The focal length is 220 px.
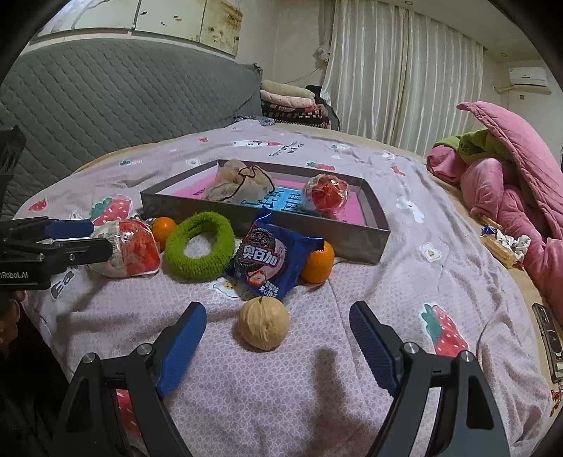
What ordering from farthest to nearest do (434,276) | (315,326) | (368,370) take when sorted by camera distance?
1. (434,276)
2. (315,326)
3. (368,370)

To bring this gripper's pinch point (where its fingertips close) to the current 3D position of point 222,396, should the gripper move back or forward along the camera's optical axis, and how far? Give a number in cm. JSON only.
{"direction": "back", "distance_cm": 3.2}

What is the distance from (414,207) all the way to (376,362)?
1.316 feet

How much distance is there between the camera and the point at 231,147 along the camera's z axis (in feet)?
1.983

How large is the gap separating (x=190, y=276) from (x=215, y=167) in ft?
1.046

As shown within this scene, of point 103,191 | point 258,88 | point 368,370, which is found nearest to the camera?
point 368,370

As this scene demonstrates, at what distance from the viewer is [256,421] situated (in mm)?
89

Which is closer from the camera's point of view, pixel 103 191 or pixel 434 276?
pixel 434 276

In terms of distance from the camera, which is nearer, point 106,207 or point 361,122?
point 106,207

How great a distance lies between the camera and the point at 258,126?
1049 mm

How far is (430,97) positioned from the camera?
1.713 meters

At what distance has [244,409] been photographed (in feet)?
0.305

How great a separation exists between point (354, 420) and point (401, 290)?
12.1 cm

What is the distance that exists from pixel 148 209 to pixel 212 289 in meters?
0.161

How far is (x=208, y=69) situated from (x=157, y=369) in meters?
1.482

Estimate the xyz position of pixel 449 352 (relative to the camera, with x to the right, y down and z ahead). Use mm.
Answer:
(139, 87, 120)

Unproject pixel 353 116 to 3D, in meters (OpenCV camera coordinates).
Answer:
(0.942, -1.657, 2.295)

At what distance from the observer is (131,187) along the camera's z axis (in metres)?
0.363

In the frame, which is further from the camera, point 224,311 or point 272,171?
point 272,171

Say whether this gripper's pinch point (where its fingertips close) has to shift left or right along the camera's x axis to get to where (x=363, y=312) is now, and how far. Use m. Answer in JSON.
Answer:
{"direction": "right", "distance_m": 0.041}

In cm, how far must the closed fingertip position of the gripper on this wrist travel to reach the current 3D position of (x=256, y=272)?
4.1

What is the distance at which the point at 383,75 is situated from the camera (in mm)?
1802

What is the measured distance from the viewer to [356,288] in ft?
0.576

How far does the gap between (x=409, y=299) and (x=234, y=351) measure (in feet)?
0.482

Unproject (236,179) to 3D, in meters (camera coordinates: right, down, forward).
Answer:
(-0.059, -0.092, 0.286)

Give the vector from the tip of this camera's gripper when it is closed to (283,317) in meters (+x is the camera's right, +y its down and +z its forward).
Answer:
(0.001, 0.007, -0.003)

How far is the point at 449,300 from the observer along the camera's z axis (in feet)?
0.538
